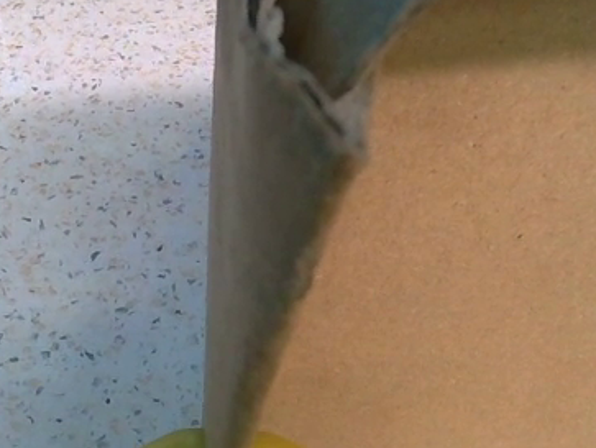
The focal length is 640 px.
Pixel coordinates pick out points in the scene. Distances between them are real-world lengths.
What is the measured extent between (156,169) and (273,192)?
0.213m

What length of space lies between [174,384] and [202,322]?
0.025 meters

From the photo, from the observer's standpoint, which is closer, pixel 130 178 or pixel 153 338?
pixel 153 338

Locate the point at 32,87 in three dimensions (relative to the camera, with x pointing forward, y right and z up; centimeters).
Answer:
(27.6, -12.0, 6.2)

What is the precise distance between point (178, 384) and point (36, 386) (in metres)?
0.044

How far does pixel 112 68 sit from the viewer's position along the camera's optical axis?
0.294 metres

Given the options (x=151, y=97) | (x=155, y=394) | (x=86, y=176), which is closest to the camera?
(x=155, y=394)

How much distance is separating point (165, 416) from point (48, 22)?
216 mm

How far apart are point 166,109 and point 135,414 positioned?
14.3cm

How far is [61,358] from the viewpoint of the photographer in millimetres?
196

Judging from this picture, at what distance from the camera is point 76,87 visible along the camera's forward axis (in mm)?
281

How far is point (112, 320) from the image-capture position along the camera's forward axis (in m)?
0.208

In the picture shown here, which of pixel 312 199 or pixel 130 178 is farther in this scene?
pixel 130 178

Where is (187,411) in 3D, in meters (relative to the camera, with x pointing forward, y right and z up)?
(0.193, -0.034, -0.057)

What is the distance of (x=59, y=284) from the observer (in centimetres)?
21.4

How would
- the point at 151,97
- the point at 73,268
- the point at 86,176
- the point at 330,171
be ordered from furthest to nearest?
the point at 151,97 > the point at 86,176 > the point at 73,268 > the point at 330,171

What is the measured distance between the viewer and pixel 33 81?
0.279 metres

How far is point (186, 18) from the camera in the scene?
329 mm

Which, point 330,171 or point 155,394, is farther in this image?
point 155,394

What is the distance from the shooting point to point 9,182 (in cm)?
23.9

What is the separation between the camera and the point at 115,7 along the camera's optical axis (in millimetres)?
326

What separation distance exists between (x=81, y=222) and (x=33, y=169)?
35mm

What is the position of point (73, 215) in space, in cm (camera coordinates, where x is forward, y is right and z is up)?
(23.4, -8.5, 0.3)
